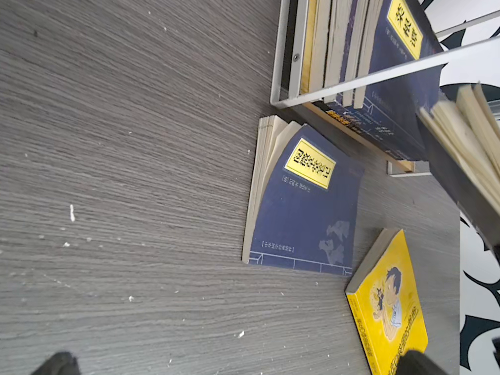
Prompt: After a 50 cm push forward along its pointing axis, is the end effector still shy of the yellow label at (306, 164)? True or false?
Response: False

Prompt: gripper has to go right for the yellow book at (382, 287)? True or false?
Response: True

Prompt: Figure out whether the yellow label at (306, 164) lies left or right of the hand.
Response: Right

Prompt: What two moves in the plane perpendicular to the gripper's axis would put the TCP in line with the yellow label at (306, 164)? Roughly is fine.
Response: 0.08 m to the right, then 0.04 m down

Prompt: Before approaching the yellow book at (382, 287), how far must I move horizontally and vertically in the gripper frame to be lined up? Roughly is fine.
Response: 0.21 m to the right, then 0.24 m down

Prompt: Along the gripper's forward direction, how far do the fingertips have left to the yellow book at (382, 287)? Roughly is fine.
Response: 0.28 m

